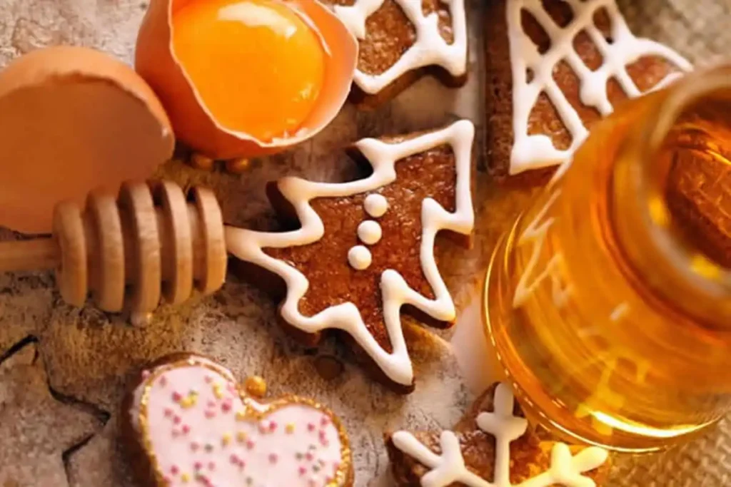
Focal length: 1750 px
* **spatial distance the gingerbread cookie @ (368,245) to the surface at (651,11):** 103 mm
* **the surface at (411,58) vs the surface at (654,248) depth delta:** 60 mm
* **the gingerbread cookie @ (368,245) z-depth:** 386 mm
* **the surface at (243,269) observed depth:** 379 mm
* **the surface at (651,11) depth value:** 434 mm
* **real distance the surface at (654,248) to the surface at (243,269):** 91 mm
